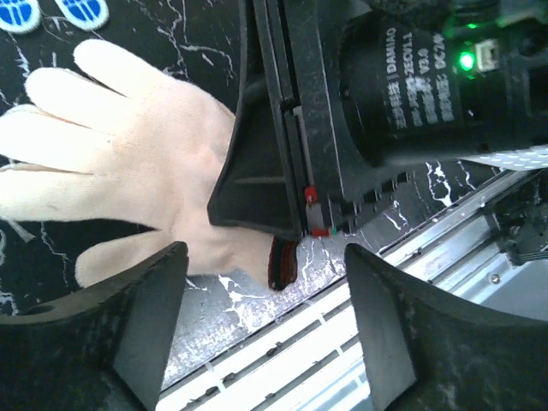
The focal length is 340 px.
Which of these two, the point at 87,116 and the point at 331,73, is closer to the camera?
the point at 331,73

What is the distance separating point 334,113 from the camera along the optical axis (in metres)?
0.106

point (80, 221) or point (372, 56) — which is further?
point (80, 221)

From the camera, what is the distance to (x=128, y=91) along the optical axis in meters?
0.226

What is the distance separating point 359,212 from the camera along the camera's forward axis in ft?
0.394

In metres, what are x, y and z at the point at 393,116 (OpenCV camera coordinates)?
(0.039, -0.028, 0.104)

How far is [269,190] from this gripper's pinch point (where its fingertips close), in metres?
0.028

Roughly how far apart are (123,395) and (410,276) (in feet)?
0.288

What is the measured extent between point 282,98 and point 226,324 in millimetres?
178

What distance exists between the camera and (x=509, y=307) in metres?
0.328

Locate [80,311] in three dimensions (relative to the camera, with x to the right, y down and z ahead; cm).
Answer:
(-4.1, 2.2, 7.3)

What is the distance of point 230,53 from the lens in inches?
10.32

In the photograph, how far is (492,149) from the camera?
100 mm

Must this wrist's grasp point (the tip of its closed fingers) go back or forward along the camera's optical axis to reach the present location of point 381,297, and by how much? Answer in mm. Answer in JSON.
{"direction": "back", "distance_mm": 47}

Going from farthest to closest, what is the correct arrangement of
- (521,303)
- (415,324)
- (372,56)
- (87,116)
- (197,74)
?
(521,303) > (197,74) > (87,116) > (372,56) > (415,324)

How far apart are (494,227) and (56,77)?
39.3 cm

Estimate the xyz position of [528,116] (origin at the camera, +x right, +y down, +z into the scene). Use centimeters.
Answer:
(6.8, -2.4, 8.6)

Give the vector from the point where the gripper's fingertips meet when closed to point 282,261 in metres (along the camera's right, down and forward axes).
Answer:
(0.008, 0.006, 0.010)

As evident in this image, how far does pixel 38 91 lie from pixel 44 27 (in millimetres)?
50

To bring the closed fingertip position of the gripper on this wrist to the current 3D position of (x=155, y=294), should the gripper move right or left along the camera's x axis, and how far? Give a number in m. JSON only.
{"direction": "left", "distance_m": 0.036}

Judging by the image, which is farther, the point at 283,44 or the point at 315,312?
the point at 315,312

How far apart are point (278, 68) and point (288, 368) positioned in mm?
219

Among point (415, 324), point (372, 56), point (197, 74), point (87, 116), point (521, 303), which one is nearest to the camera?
point (415, 324)

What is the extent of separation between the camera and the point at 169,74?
0.245 m

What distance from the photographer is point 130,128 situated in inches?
8.74

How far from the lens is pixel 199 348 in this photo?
0.770ft

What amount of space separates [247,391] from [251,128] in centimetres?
19.2
